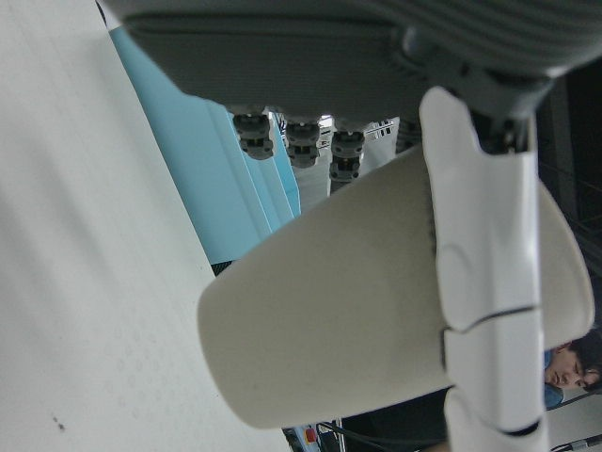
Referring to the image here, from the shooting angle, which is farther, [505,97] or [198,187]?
[198,187]

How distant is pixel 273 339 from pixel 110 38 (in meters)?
0.454

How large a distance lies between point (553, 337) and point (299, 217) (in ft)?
0.227

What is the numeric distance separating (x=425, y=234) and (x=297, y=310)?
0.037 m

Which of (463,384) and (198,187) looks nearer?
(463,384)

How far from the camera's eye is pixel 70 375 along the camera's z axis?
0.847 ft

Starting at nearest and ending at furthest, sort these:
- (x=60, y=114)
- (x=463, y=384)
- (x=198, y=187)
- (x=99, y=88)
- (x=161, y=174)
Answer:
1. (x=463, y=384)
2. (x=60, y=114)
3. (x=99, y=88)
4. (x=161, y=174)
5. (x=198, y=187)

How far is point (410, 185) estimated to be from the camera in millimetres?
109

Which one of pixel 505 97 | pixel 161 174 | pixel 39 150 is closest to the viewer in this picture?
pixel 505 97

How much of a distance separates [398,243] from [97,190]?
1.003 feet

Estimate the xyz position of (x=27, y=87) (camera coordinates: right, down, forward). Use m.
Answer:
(-0.190, -0.095, 0.299)

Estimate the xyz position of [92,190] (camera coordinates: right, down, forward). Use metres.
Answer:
(-0.163, -0.026, 0.338)

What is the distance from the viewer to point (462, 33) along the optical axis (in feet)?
0.193

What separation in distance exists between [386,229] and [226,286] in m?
0.048

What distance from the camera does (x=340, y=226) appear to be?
11.2 centimetres

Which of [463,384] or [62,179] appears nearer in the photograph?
[463,384]

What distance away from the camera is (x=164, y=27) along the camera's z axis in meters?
0.075

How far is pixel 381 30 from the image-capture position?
0.072 m

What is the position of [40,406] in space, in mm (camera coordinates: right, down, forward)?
(-139, 97, 231)

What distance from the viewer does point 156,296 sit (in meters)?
0.390

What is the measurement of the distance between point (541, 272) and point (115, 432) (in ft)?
0.928

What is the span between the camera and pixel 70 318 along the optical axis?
0.272 metres

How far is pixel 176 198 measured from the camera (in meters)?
0.503
